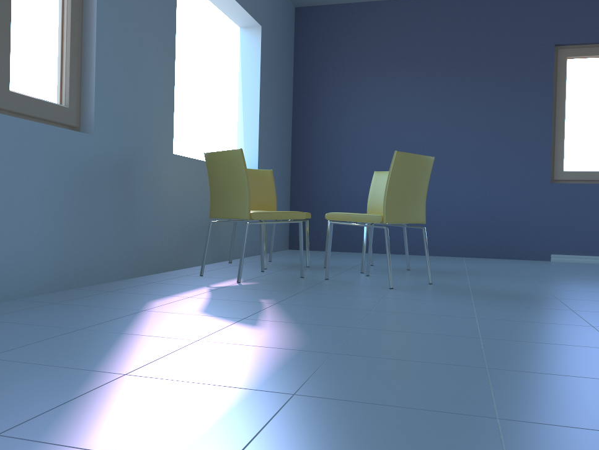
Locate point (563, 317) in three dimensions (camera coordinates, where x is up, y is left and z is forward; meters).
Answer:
(-0.35, -1.00, 2.09)

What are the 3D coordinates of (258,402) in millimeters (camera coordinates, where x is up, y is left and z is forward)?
(-341, 78, 1061)

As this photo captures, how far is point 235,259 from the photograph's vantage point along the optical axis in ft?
14.2

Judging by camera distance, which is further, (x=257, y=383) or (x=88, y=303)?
(x=88, y=303)

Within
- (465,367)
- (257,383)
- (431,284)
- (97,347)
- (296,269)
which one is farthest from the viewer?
(296,269)

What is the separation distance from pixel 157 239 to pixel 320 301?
4.20 feet

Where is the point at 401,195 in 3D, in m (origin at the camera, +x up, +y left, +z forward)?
(0.15, -0.53, 2.87)

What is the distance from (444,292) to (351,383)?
1644 millimetres

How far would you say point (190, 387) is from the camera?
1.14 meters

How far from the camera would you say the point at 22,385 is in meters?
1.13

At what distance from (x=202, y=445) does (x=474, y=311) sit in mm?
1547

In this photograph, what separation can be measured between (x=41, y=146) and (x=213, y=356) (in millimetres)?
1392

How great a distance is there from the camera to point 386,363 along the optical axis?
1367 mm

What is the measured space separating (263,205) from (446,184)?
2078mm

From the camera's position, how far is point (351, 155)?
18.1ft

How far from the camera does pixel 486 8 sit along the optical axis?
16.9ft

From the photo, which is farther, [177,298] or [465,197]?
[465,197]

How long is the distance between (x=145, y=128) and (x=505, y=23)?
371 cm

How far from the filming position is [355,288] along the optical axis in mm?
2778

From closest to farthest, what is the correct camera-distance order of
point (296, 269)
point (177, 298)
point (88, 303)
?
point (88, 303) < point (177, 298) < point (296, 269)

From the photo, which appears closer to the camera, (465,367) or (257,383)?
(257,383)

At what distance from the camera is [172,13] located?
327cm

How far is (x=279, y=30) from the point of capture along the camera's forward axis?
205 inches
